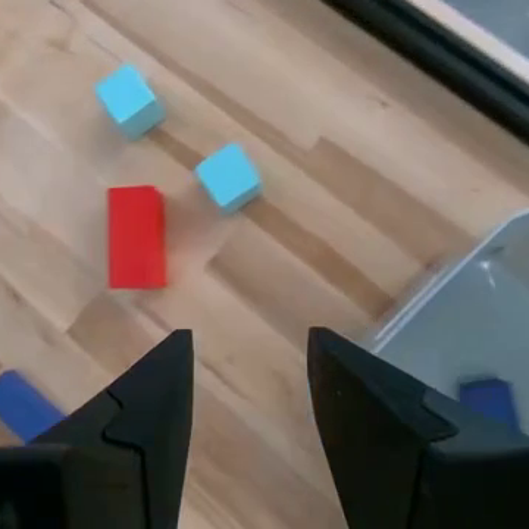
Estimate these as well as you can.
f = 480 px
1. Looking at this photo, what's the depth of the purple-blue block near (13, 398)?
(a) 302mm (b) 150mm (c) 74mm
(a)
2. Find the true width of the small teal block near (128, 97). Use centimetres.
2.9cm
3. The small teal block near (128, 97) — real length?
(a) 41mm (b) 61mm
(a)
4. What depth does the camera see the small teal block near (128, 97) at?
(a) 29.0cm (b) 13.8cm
(a)
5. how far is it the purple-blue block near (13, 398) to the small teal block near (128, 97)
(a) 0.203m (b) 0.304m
(a)
